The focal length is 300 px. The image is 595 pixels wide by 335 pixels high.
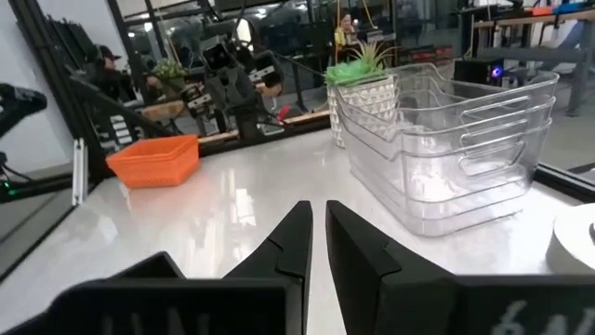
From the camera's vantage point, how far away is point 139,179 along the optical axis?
1.902 ft

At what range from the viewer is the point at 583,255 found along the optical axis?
0.758 ft

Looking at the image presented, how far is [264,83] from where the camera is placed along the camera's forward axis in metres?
0.558

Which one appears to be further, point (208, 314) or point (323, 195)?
point (323, 195)

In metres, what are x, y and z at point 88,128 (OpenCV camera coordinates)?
(-0.455, -0.080, 0.660)

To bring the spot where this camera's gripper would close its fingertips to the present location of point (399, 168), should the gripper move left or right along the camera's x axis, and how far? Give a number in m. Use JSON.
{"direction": "right", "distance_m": 0.099}

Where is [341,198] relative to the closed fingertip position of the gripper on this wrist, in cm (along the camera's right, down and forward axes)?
(5.5, 2.9, 32.7)

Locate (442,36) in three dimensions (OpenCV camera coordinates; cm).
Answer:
(210.1, -183.2, 429.1)

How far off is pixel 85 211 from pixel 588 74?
347.6 cm

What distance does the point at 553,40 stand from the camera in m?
2.698

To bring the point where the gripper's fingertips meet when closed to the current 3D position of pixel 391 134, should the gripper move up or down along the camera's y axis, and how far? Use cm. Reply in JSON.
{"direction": "up", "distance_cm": 5.0}

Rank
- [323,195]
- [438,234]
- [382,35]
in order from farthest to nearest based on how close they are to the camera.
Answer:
[382,35] → [323,195] → [438,234]

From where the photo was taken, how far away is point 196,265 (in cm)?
35.5

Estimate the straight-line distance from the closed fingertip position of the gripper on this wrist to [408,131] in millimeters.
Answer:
198

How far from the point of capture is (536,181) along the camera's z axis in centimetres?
38.6

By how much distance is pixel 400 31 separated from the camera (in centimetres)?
427.6

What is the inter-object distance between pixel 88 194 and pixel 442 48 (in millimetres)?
4831

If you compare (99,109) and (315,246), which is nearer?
(315,246)

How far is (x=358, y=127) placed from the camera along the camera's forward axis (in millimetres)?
404

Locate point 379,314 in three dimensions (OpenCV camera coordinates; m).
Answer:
(0.016, 0.029, 0.058)

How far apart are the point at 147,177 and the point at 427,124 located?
509 millimetres

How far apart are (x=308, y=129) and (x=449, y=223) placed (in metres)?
0.465

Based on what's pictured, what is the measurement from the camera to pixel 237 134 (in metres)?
0.762

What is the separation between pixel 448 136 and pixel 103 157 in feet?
2.341

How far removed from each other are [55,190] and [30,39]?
31.9 cm

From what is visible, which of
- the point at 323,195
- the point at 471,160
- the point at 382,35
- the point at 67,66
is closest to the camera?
the point at 471,160

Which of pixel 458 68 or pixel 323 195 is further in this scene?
pixel 458 68
